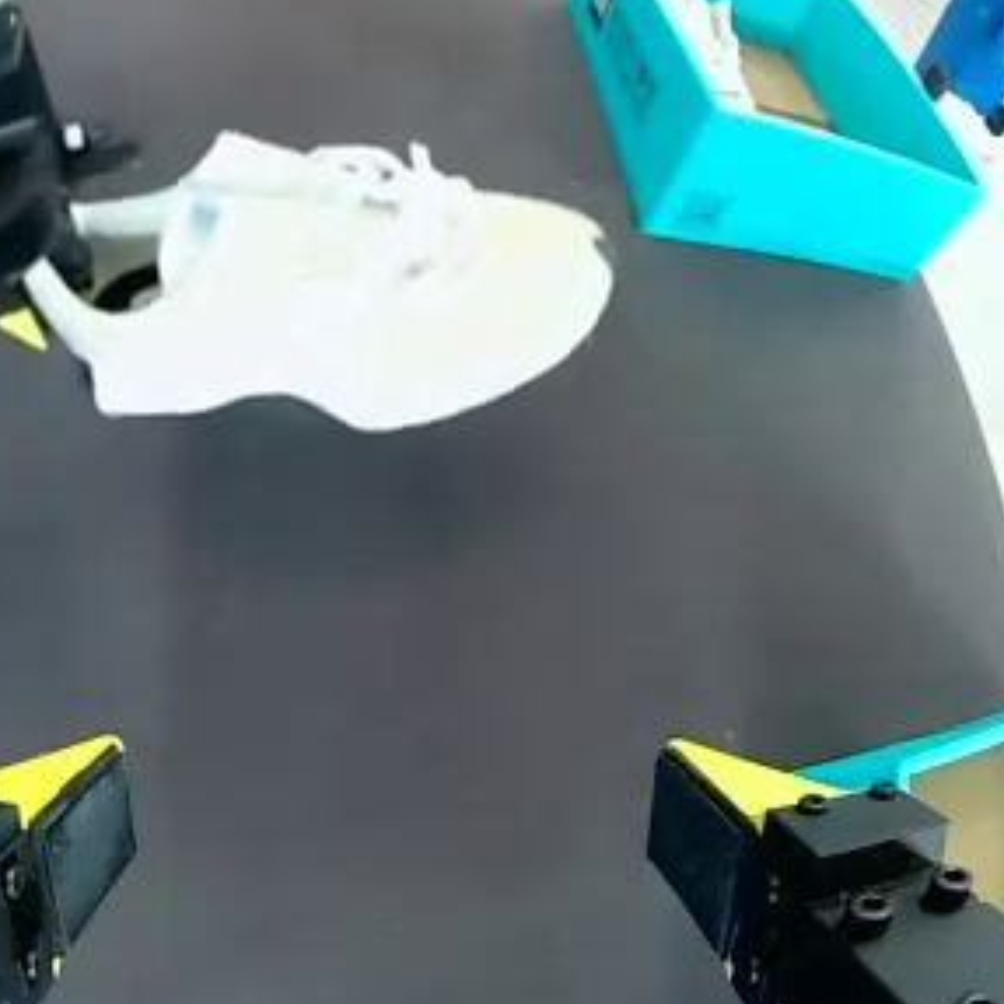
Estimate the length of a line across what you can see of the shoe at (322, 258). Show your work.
Real size: about 12.3 cm
Edge pixels: (314, 408), (329, 149)
Apparent size = sqrt((329 - 314)^2 + (408 - 149)^2) = 259 px
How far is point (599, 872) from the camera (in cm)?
36.1
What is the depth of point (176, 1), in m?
0.617
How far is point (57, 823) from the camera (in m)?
0.080
